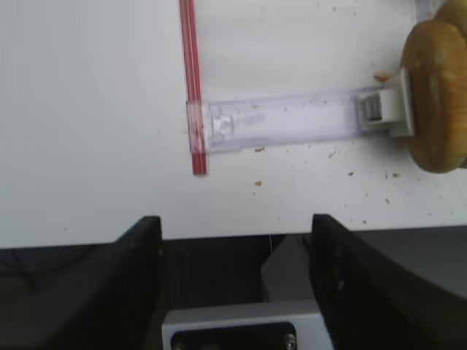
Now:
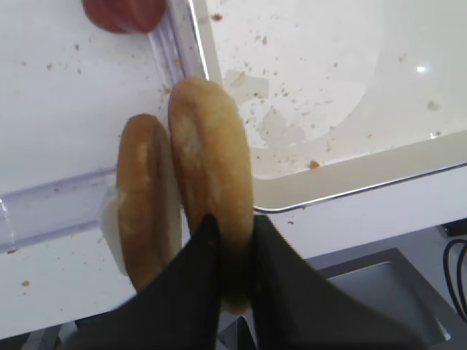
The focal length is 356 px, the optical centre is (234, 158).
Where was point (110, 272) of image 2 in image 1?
[330, 191]
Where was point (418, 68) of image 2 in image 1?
out of view
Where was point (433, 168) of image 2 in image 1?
out of view
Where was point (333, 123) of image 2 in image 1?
out of view
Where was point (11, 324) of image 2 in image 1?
[230, 226]
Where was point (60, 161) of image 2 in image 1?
[322, 76]
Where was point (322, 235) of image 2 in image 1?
out of view
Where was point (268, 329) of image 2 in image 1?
on the gripper
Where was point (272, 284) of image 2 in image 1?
on the gripper
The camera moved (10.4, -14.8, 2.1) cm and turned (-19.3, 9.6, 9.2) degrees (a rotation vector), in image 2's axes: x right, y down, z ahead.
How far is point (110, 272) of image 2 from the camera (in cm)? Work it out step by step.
In image 1: (330, 191)
Lens distortion: small
Corrected for the turn = (330, 191) rotated by (19.3, -9.6, -9.2) degrees = (264, 59)
Disparity in y = 59 − 272 = -213 px
Pixels from centre = 59 − 158 = -99 px
Depth = (focal length × move down − pixels from centre × move ahead) ÷ disparity = (356 × (-14.8) − (-99) × 2.1) ÷ (-213) = (-5268.8 − (-207.9)) ÷ (-213) = -5060.9 ÷ (-213) = 23.8 cm
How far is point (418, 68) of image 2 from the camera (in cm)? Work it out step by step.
In image 1: out of view, so can't triangulate
Depth ≈ 21.2 cm
